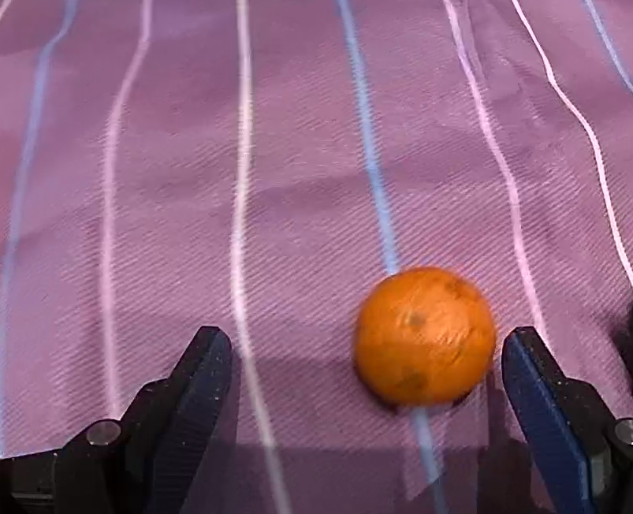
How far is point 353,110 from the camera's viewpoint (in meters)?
0.162

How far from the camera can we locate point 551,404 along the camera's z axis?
0.277ft

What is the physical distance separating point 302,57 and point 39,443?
161 millimetres

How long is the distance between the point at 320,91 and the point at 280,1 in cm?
5.4

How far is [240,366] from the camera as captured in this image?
135mm

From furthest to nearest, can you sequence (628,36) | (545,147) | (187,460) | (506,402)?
(628,36) → (545,147) → (506,402) → (187,460)

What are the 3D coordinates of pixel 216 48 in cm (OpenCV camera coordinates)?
(-4.0, -7.9, 17.2)

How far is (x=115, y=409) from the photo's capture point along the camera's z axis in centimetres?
12.9

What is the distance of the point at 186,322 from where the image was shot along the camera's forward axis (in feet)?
0.455

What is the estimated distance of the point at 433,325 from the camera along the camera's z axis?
11.1cm

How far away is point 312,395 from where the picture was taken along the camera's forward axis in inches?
5.21

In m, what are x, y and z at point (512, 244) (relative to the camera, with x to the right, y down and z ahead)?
(0.062, -0.003, 0.145)

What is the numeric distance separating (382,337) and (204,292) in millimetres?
57

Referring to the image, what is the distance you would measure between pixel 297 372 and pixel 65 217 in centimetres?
9.1

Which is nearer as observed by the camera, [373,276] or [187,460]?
[187,460]

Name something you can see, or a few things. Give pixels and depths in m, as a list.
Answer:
- orange [423,335]: 0.111 m
- purple striped cloth [292,71]: 0.167 m

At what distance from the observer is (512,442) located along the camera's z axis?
4.93 inches

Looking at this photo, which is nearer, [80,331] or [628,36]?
[80,331]
